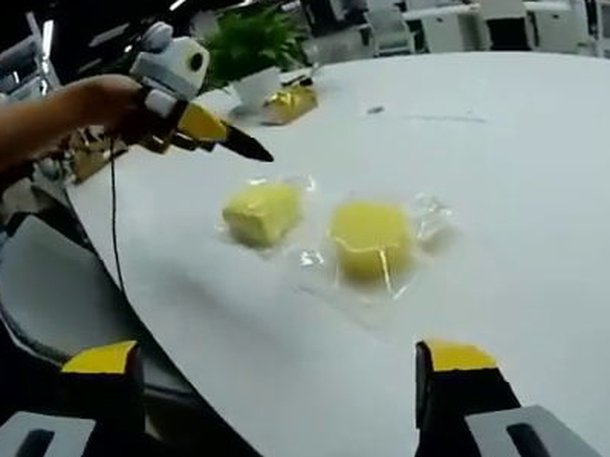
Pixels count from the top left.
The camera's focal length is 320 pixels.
If the image is covered over from the top downward, is the squarer block located at (262, 211) hidden before the potted plant?
[a] no [b] yes
a
Would `dist(the squarer block located at (262, 211)) > dist(the potted plant)` evaluate to true, with dist measured from the camera?
[a] yes [b] no
b
Spin the picture a full turn in its own plane. Which side of the rounded block located at (372, 237) is the potted plant on then, right or left?
[a] left [b] right
a
Which of the squarer block located at (262, 211) or the potted plant sits with a smaller gap to the image's lower border?
[a] the potted plant [b] the squarer block
b
Scanning the image from left to right, is the potted plant passed before the rounded block located at (372, 237)?
[a] yes [b] no
a
Which fits the blank to make this true, farther from or closer to: 'the squarer block located at (262, 211) is ___ the camera than the potted plant'?
[a] farther from [b] closer to
b
